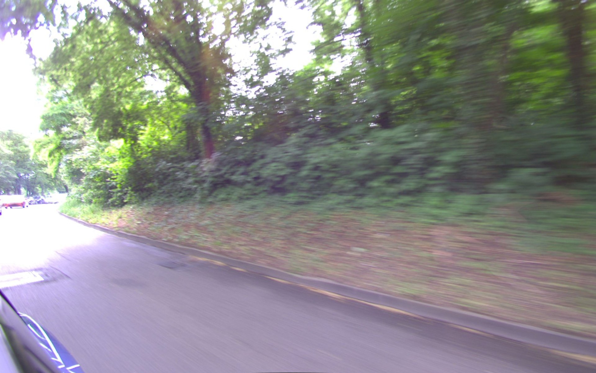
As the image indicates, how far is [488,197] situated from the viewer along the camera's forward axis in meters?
5.48

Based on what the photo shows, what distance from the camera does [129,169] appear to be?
562 inches

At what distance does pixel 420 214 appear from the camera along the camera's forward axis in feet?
19.1

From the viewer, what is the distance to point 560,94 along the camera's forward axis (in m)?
7.51

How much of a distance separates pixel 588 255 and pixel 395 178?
328 centimetres

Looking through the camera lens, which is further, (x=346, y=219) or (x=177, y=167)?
(x=177, y=167)

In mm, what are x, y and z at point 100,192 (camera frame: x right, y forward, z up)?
(-10911, 17528, -391)

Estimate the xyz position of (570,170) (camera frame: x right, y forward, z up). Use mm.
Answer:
(4636, 5185, 247)

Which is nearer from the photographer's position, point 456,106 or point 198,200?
point 456,106

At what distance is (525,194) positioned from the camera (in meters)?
5.20

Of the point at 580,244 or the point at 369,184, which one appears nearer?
the point at 580,244

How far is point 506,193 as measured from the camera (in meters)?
4.87

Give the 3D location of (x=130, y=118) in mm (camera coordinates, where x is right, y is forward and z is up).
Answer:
(-7202, 13683, 2867)

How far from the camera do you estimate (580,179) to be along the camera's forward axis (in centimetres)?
548

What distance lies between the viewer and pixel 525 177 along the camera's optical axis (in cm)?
541

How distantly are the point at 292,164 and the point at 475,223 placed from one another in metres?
4.79

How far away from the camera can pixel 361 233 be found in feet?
19.6

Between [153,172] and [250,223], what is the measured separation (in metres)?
8.82

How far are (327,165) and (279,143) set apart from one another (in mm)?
2474

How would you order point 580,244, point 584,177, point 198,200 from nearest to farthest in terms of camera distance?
1. point 580,244
2. point 584,177
3. point 198,200

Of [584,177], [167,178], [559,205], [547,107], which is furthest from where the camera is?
[167,178]

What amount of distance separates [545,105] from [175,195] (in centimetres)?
1185

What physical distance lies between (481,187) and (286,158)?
4.70 meters
